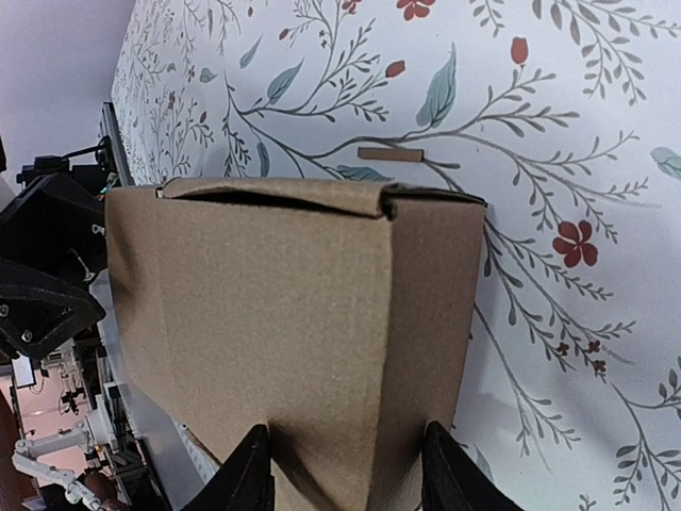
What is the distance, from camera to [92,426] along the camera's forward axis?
0.801 metres

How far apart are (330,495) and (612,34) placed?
0.491 feet

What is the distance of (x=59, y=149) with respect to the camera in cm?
57.4

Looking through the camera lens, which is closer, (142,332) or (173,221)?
(173,221)

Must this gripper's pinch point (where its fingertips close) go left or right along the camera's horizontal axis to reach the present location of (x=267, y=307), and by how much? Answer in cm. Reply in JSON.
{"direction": "left", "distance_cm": 1.9}

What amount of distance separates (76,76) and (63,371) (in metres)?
3.417

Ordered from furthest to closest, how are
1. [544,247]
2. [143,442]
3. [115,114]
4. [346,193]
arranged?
[143,442], [115,114], [544,247], [346,193]

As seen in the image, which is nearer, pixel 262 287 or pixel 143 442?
pixel 262 287

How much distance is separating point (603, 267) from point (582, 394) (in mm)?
40

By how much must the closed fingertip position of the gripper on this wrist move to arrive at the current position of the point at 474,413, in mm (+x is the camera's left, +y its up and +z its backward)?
(-46, -5, -24)

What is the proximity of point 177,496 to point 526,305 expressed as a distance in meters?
0.620

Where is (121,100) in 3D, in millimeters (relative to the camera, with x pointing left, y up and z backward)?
(333, 231, -446)

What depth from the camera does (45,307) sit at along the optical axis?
149mm

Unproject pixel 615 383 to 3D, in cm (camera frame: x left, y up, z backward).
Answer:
(-8.1, -3.9, -8.2)

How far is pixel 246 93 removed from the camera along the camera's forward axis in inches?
7.83

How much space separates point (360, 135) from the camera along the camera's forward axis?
0.466 feet

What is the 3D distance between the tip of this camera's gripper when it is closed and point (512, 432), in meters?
0.060

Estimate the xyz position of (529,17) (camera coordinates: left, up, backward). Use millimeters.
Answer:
(-60, 75, -89)

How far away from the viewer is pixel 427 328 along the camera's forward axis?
0.078 meters

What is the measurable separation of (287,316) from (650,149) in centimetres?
10.5

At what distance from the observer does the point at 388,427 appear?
7.1 cm

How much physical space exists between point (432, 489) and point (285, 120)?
0.168 m

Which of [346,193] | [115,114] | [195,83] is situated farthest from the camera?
[115,114]

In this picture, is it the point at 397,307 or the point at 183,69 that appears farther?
the point at 183,69

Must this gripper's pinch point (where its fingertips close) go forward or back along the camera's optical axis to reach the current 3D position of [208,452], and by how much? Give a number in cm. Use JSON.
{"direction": "forward", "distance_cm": 2.9}

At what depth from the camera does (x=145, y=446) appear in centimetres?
56.5

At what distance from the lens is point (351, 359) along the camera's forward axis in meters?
0.069
